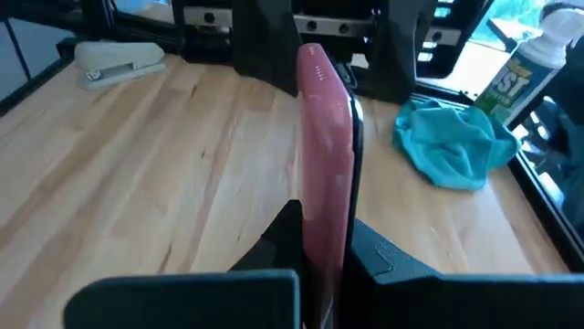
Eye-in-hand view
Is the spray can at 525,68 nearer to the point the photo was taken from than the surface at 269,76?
nope
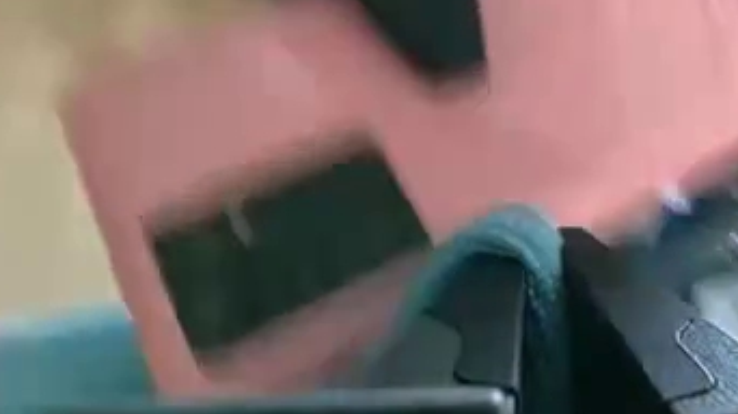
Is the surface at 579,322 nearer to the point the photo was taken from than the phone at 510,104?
yep
